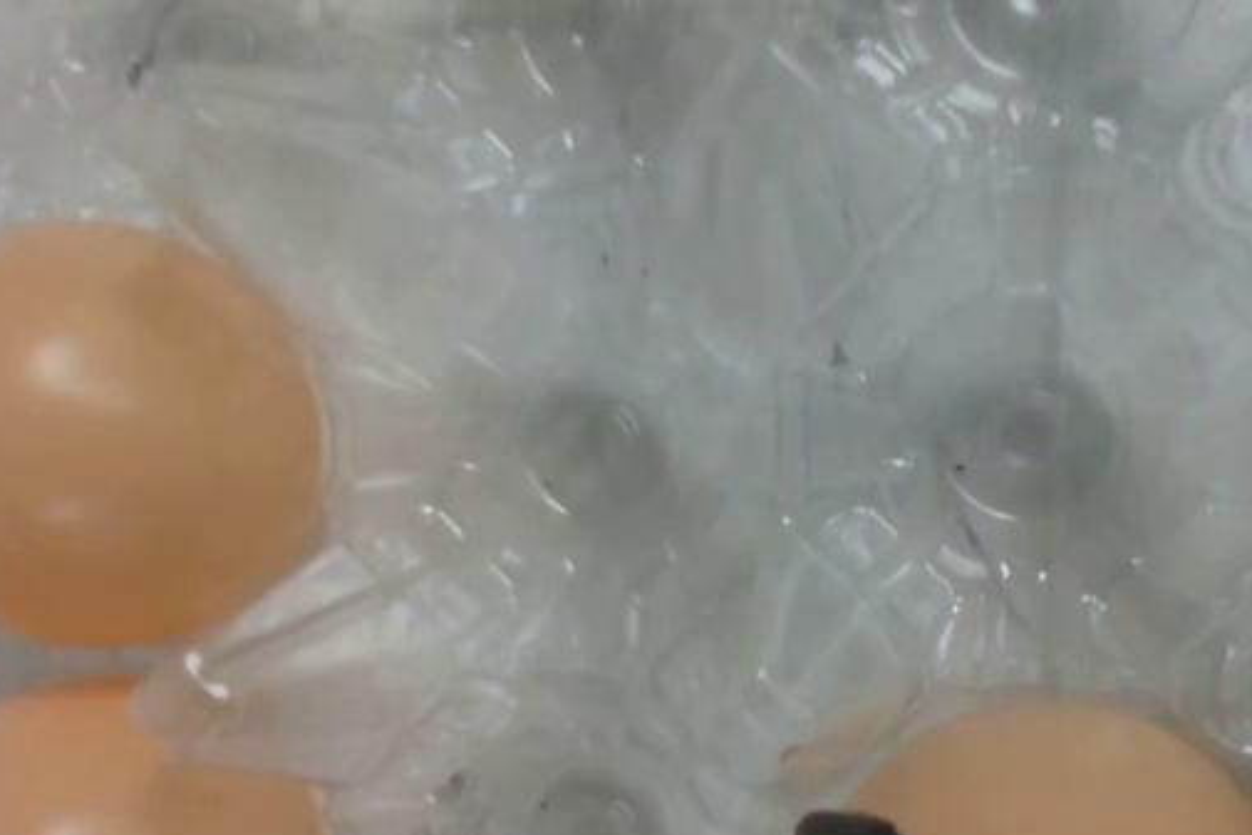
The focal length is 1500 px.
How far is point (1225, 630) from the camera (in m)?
0.154
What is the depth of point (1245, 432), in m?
0.154
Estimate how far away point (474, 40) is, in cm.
17.1
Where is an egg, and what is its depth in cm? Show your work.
Location: (88, 419)
Endpoints: (86, 221), (86, 645)
Apparent span = 645 - 221 = 424 px
Physical span ≈ 4.3 cm
Distance from the camera = focal length · physical span / apparent span = 1500 · 4.3 / 424 = 15.2 cm
